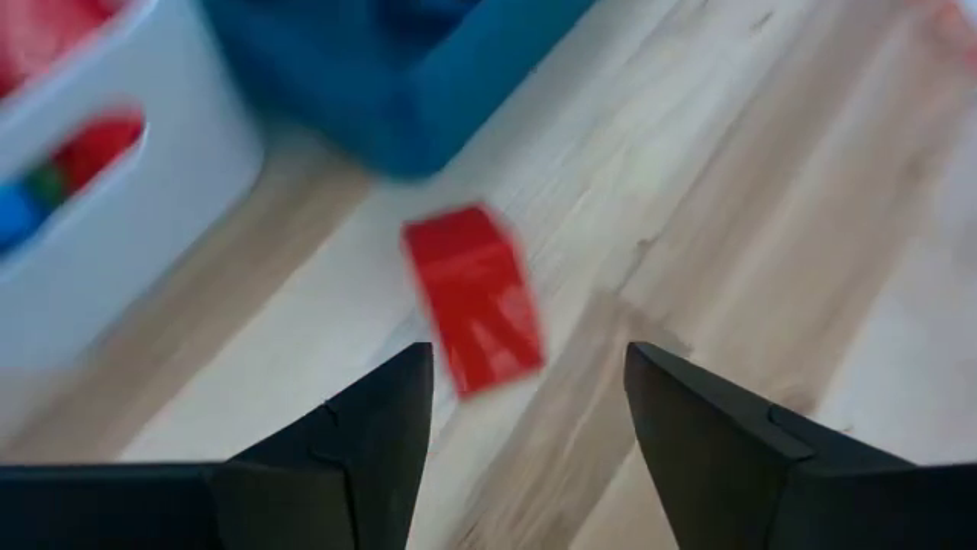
Prompt: Any idea how wide the red brick is (inches)? No need to be exact.
Response: 1 in

